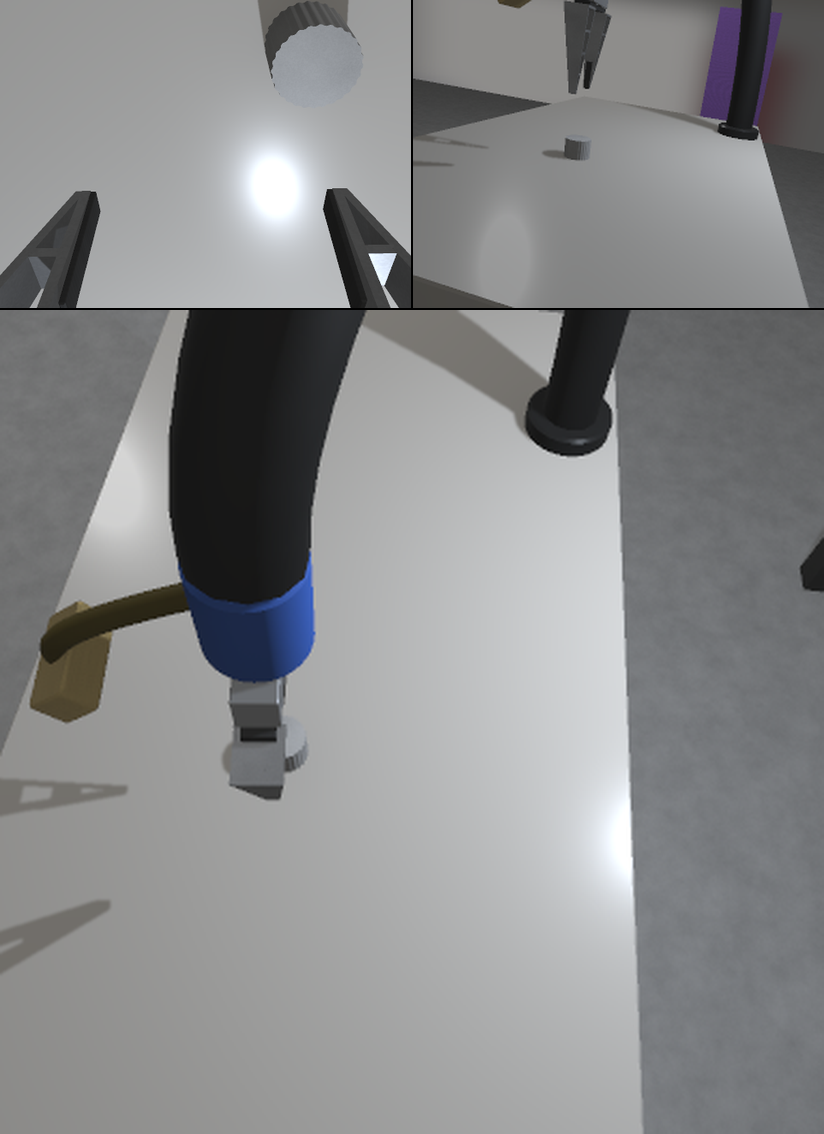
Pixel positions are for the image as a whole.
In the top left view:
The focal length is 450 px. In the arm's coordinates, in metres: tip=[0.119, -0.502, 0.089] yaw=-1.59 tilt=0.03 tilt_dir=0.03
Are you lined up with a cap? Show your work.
Cap: pixel (313, 55)
Spot straight below the gripper: (210, 53)
Error right in the image ≈ 0.041 m
Error up in the image ≈ 0.011 m
Image right, in the arm's axes = (cos(yaw), sin(yaw)) = (cos(-1.59), sin(-1.59)) = (-0.019, -1.000)
Image up, in the arm's axes = (-sin(yaw), cos(yaw)) = (1.000, -0.019)
Move = error right × image right + error up × image up = 0.041 × (-0.019, -1.000) + 0.011 × (1.000, -0.019) = (0.010, -0.041) m
Goal = tip + move = (0.119, -0.502) + (0.010, -0.041) = (0.129, -0.543) m
Length of the move = √(0.010² + (-0.041)²) = 0.042 m
Lined up (within 0.02 m)? 0.042 ≥ 0.02, so no
